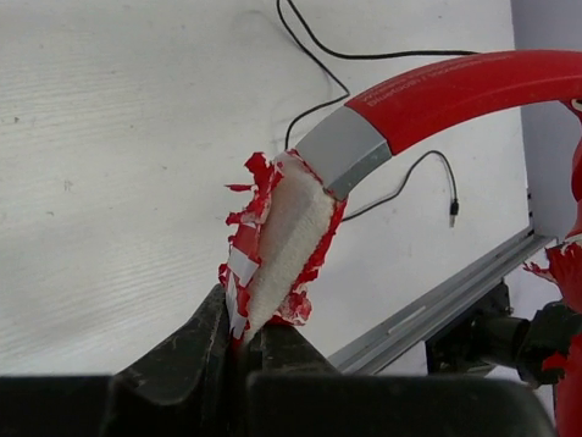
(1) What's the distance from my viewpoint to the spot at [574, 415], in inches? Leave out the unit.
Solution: 6.0
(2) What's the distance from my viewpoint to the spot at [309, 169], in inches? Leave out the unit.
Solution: 3.8
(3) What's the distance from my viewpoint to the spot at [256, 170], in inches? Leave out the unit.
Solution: 4.0
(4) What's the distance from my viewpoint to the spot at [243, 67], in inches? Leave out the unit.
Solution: 14.6
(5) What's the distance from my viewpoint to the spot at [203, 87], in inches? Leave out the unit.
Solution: 13.6
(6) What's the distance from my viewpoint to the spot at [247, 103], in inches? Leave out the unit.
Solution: 14.7
